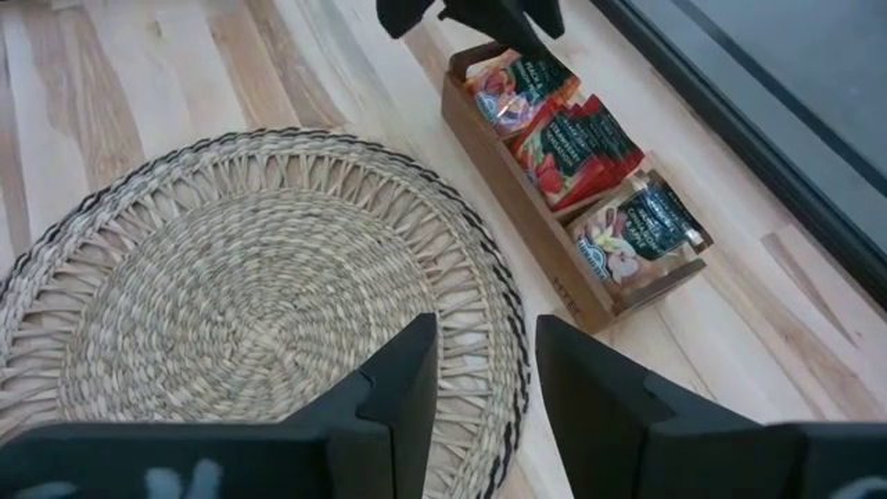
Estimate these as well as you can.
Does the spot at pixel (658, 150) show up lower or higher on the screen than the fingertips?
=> higher
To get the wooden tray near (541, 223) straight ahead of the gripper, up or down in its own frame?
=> down
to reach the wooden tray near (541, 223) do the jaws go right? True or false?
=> true
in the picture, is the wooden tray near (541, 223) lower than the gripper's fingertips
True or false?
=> false
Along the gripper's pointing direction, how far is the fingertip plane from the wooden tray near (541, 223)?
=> around 219 mm
